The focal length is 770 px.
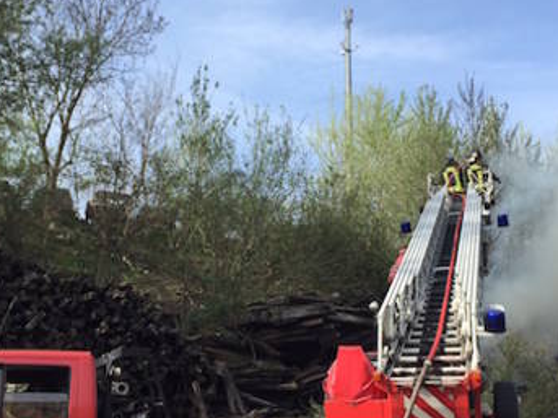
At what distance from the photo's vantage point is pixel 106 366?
7305 millimetres

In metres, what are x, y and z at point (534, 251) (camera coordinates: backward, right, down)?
(-18.55, 6.24, 1.03)

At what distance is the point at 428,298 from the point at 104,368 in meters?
5.48

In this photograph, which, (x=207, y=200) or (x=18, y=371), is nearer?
(x=18, y=371)

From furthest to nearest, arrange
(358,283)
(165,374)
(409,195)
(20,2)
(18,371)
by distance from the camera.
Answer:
(409,195) > (358,283) > (20,2) > (165,374) > (18,371)

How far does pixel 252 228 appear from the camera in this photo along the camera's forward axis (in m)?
16.1

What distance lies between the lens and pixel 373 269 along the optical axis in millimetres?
18199

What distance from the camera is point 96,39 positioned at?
59.6 feet

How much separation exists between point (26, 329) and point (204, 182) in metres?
6.18

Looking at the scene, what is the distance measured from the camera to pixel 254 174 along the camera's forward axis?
1666 centimetres

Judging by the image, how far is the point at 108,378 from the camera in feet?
23.6

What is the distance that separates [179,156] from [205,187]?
1088 millimetres

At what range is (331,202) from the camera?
61.3 feet

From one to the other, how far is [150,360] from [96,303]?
3.96 feet

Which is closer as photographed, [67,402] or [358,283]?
[67,402]

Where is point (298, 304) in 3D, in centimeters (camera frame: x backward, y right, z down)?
(-1577, 41, 199)

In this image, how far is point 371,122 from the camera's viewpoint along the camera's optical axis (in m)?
24.0

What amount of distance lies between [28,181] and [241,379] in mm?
6324

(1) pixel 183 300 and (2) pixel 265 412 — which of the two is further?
(1) pixel 183 300

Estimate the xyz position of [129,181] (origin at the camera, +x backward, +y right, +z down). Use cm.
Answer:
(-1802, -349, -64)

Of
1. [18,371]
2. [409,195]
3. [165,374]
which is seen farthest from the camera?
[409,195]

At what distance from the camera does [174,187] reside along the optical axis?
1686cm

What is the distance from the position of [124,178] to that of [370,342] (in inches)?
274
